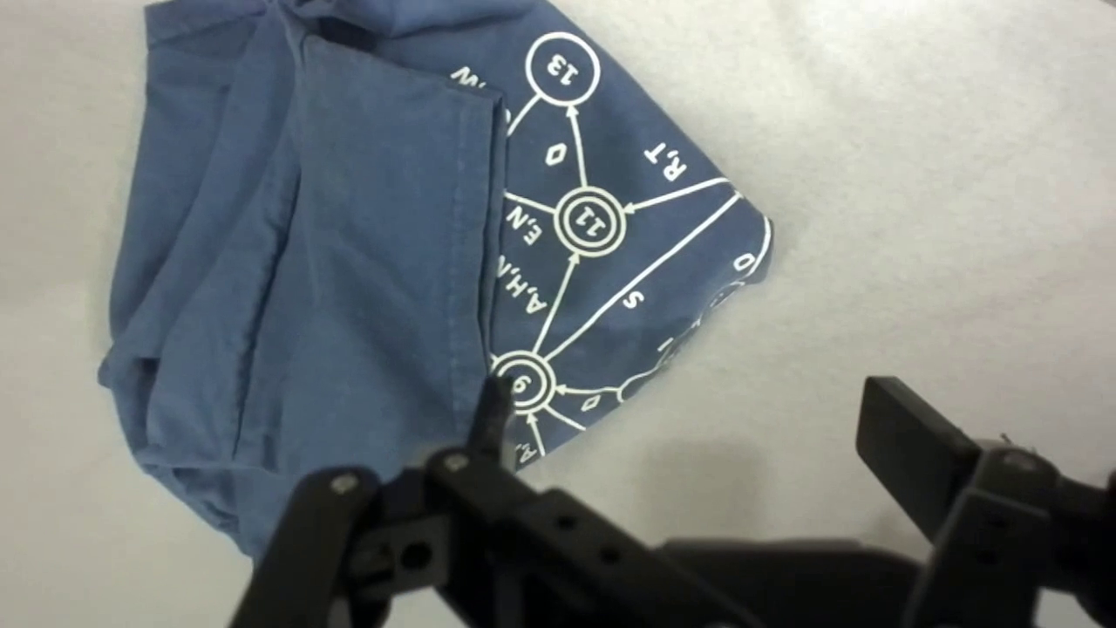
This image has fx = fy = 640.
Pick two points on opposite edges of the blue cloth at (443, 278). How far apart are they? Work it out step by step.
Real size ≈ 30.8 cm
Edges: (114, 278), (761, 278)
Size in the image = 761 - 114 = 647 px
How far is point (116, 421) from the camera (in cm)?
37.6
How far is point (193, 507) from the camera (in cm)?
33.1
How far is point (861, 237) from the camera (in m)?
0.281
